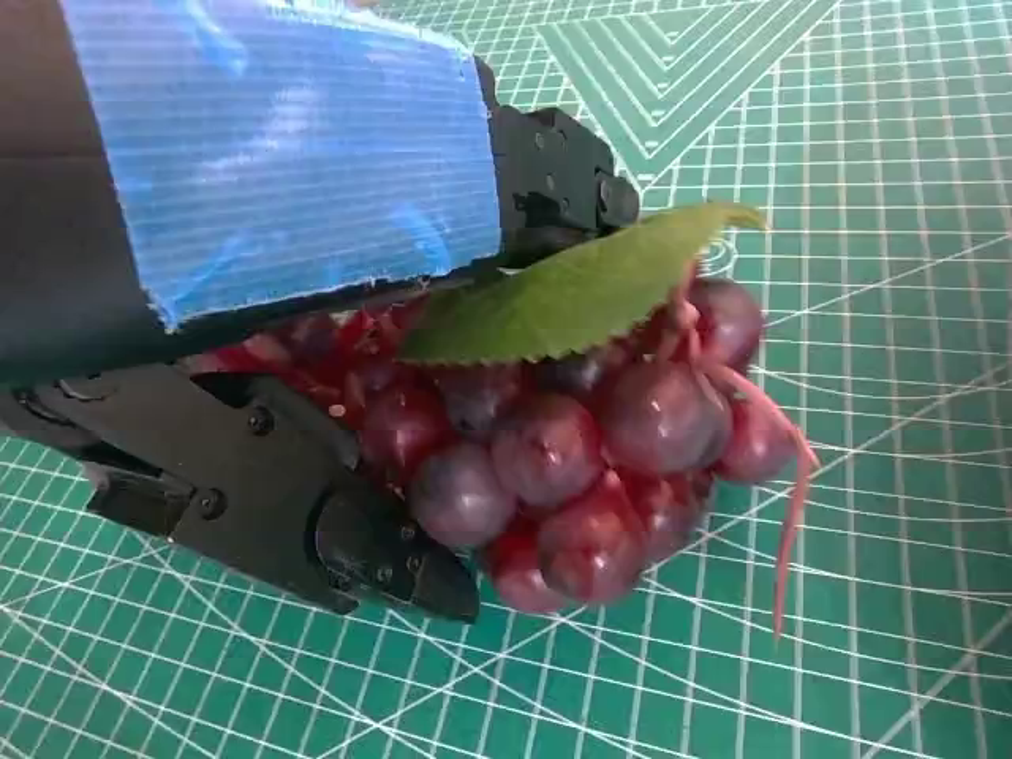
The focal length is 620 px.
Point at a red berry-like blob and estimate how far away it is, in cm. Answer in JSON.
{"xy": [546, 446], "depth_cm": 10.0}
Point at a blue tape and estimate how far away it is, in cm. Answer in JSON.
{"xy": [301, 151], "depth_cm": 5.8}
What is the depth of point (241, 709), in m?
0.14
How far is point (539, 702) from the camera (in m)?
0.12
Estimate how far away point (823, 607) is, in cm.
11.9
